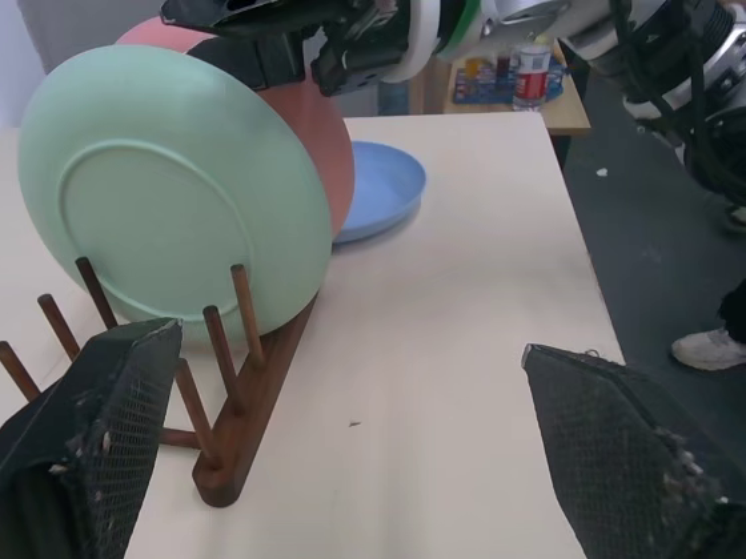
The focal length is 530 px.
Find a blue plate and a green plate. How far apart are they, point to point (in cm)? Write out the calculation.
Blue plate: at (389, 176), depth ≈ 50.8 cm
Green plate: at (161, 172), depth ≈ 24.0 cm
Difference in the image plane ≈ 15.8 cm
Depth difference = 50.8 − 24.0 = 26.8 cm
Total distance = √(difference in the image plane² + depth difference²) = √(15.8² + 26.8²) = 31.1 cm
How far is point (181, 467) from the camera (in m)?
0.279
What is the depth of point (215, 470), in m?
0.253
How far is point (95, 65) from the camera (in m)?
0.226
